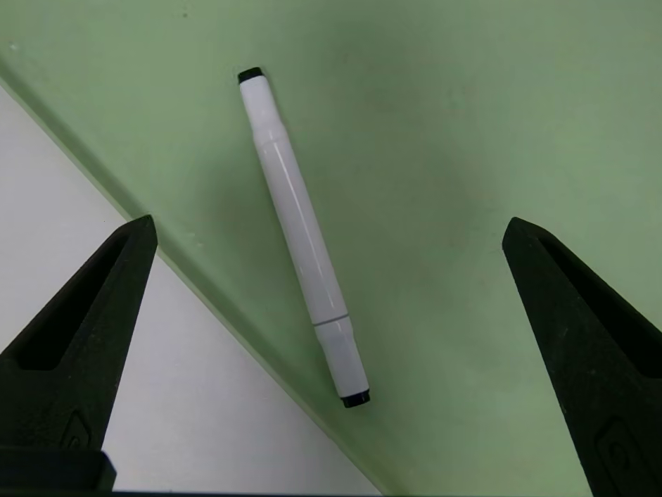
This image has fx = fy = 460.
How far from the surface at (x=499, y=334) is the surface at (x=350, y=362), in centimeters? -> 6.7
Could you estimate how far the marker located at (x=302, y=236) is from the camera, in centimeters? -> 19.5
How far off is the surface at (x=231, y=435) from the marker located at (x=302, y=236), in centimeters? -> 9.7
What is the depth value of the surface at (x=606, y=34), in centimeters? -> 21.3
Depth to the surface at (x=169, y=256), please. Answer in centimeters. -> 20.8
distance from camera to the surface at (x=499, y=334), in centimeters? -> 20.5
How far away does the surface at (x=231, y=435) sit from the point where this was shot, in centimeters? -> 20.4
